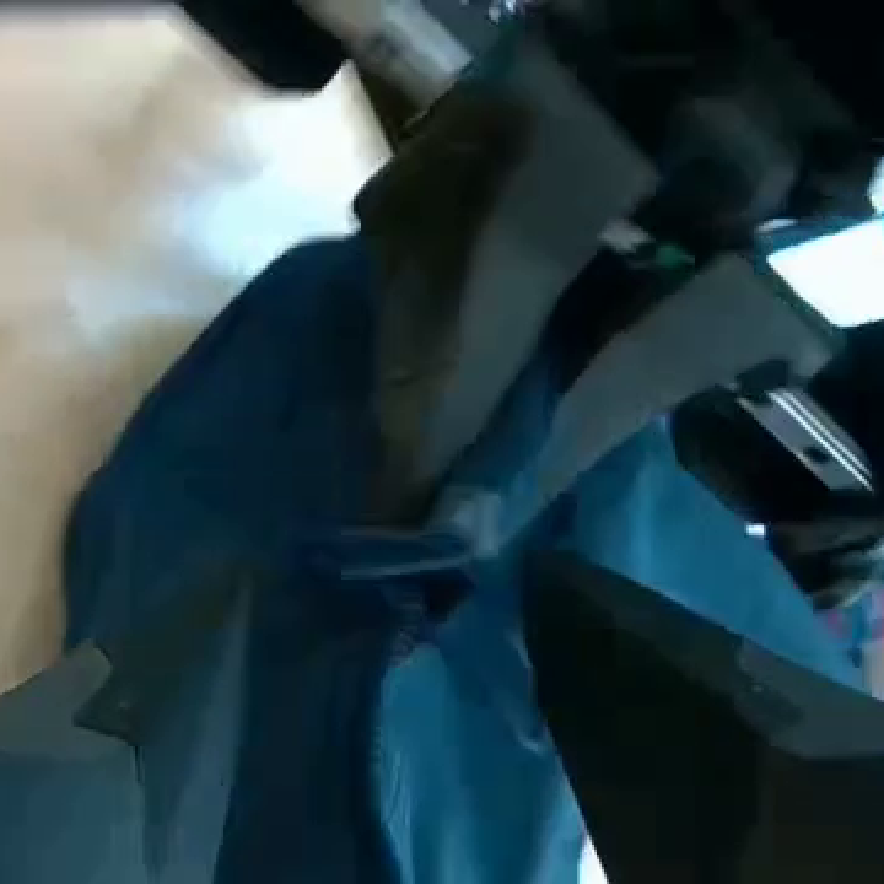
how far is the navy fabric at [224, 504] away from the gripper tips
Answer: Around 64 millimetres
